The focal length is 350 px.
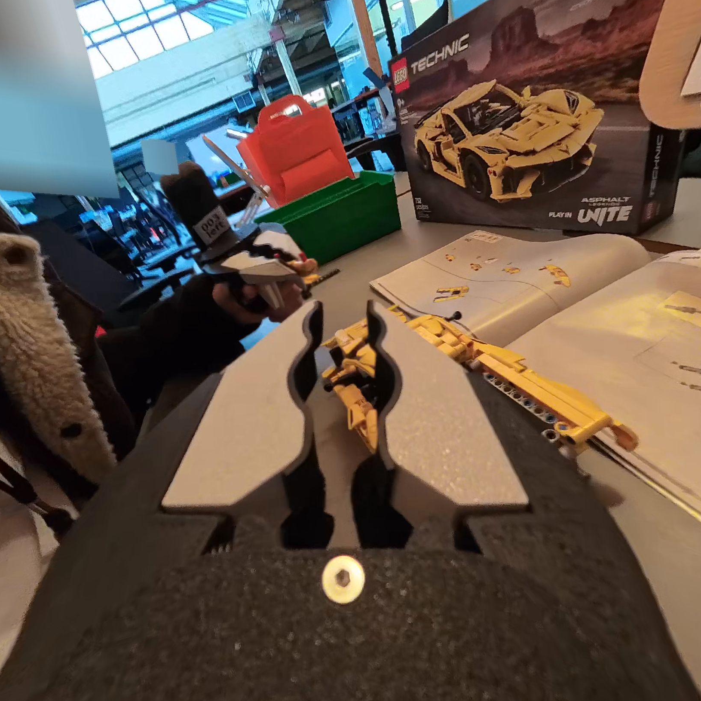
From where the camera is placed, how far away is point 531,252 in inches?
16.38

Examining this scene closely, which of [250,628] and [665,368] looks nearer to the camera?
[250,628]

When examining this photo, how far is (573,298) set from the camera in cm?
31.0

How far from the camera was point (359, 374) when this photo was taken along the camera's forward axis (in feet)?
0.97

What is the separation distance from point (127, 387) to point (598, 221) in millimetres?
614

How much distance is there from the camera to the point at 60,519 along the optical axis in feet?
0.99

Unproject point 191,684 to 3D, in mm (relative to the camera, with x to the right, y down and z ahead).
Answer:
(-19, 39, 42)

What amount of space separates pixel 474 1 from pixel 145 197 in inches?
191.60

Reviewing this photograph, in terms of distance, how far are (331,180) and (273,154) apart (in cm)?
19.8

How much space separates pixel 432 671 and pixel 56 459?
1.204ft

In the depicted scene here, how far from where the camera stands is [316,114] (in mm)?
1041

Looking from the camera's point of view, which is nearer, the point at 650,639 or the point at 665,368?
the point at 650,639

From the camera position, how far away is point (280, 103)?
3.362 ft

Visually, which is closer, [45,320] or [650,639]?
[650,639]

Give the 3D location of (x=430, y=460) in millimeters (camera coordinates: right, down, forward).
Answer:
(16, 22, 72)

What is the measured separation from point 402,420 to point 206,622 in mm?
50

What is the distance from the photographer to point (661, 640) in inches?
1.90

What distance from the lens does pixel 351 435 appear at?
0.30 meters

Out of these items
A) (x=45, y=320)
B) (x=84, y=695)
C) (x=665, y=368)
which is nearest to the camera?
(x=84, y=695)

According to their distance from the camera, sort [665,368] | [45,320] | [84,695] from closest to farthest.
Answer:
[84,695] < [665,368] < [45,320]

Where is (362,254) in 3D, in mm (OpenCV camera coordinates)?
(21, -183, 646)

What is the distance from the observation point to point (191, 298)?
0.44m

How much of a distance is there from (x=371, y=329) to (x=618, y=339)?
237 millimetres
